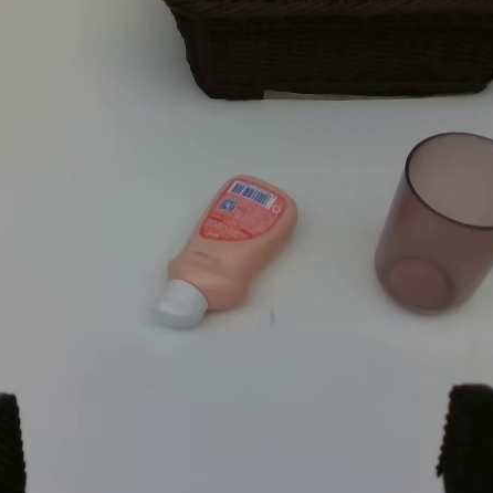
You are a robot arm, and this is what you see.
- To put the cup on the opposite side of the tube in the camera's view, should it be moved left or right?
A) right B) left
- B) left
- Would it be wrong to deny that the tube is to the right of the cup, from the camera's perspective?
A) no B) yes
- A) no
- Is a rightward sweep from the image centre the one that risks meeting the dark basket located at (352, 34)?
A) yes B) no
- A) yes
